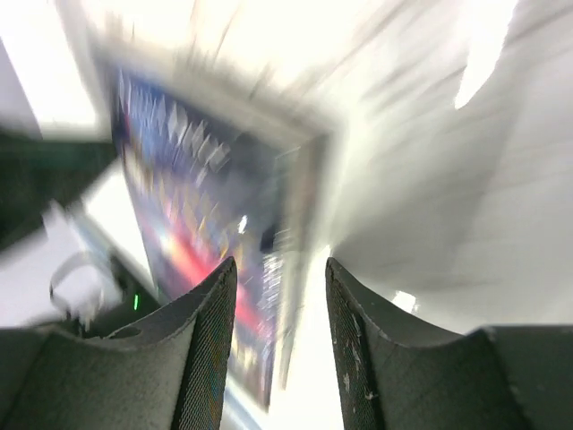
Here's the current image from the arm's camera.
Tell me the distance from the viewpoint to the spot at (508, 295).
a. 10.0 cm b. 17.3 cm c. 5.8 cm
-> a
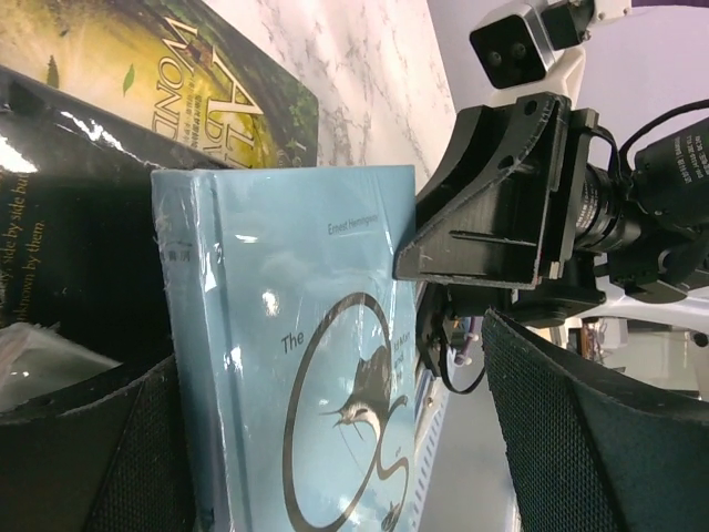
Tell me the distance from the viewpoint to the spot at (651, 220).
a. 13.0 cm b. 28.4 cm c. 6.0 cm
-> b
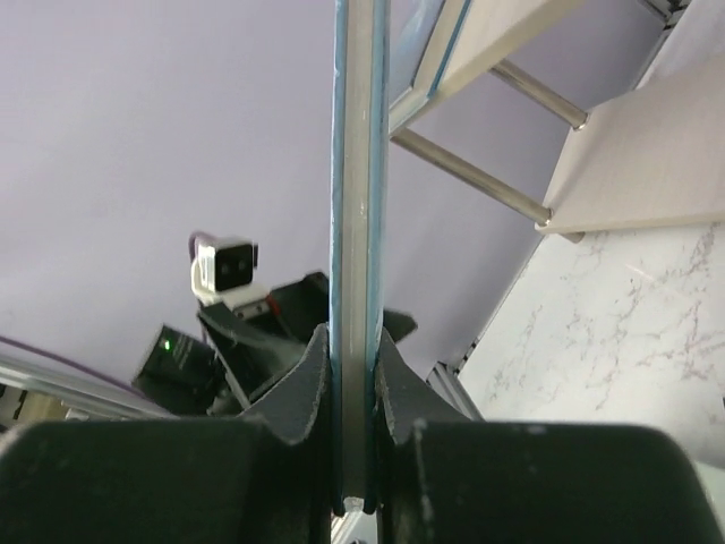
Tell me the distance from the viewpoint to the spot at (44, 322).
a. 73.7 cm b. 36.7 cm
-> a
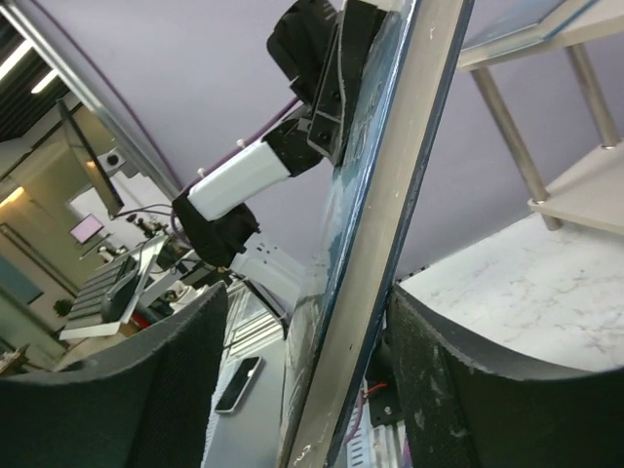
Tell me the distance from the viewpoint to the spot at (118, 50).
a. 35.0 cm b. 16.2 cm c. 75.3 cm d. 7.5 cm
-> c
